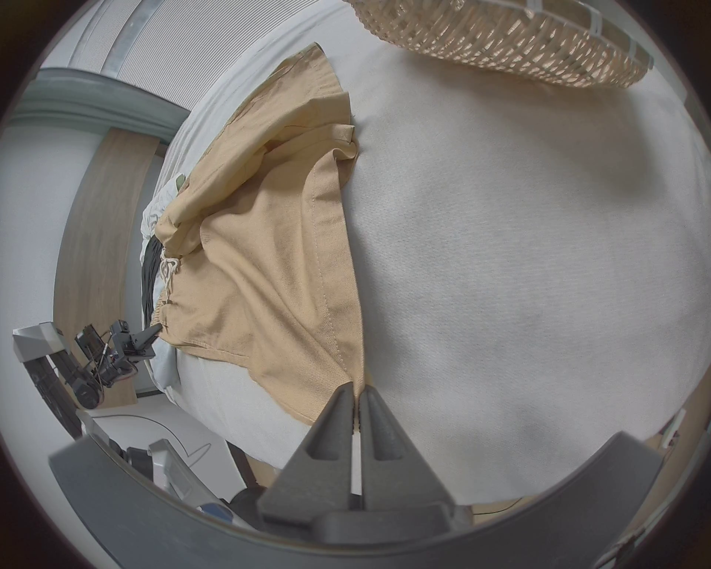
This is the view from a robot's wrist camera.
Which is farther out, the spot at 344,207 or the spot at 240,362?
The spot at 240,362
distance camera the spot at 294,302
Use centimeters. Spell it out.
Twelve centimetres
Compare the depth of the spot at 365,299 and the spot at 193,379. Which is farther?
The spot at 193,379
I want to know how far the spot at 375,157 is from the camera. Use centimeters. Spell it out.
Twelve centimetres
Measure the spot at 240,362 to the spot at 193,379, straight line. Use centimeters. Spell it out.
Twenty-three centimetres
From where this photo was taken, how far away is the spot at 311,278 (centimeters)? Spell it out.
Twelve centimetres
Distance, the spot at 311,278 to the spot at 344,207 (centimeters)? Spell it out.
Six centimetres
Distance, the spot at 375,157 to the spot at 365,299 (centimeters)? Spell it out.
Ten centimetres
